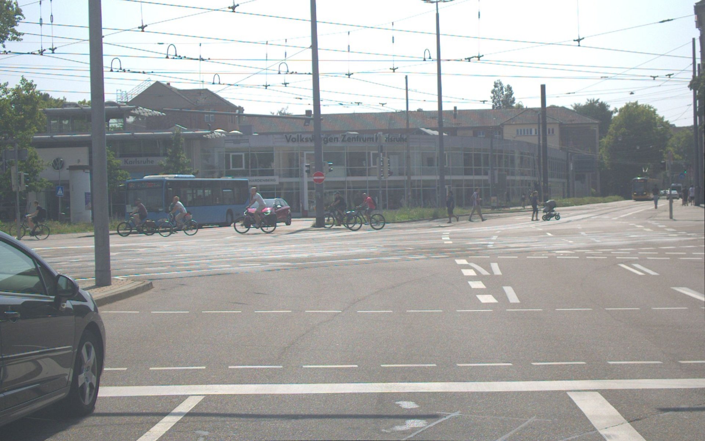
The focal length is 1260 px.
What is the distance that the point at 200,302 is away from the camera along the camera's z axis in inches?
744

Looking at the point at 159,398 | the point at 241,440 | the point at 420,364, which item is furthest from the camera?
the point at 420,364

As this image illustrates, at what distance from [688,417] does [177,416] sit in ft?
11.9

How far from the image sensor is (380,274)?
24770 mm

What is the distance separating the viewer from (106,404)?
30.2 ft

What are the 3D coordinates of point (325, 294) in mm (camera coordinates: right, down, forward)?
(-396, 1262, 20332)

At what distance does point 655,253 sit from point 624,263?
13.5ft

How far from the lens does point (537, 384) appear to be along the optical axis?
10448 millimetres

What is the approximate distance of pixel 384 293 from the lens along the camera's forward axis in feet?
67.9

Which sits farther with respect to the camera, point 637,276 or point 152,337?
point 637,276

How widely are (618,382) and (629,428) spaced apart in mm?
2371

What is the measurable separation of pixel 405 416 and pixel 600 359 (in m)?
3.83

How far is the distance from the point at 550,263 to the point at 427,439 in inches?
781

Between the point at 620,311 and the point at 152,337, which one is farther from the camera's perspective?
the point at 620,311

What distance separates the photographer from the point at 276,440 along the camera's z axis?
26.3ft

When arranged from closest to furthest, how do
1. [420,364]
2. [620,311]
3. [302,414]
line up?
[302,414] < [420,364] < [620,311]

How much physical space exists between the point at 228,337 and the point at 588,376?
14.9ft

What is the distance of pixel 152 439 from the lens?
8070 mm

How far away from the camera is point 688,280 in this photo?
906 inches

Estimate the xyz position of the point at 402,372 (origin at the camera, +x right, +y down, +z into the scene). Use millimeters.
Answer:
(464, 1382, 11165)

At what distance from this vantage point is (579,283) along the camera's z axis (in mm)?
22730

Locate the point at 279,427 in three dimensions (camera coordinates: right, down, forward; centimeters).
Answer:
(-48, 142, 853)

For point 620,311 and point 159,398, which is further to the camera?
point 620,311
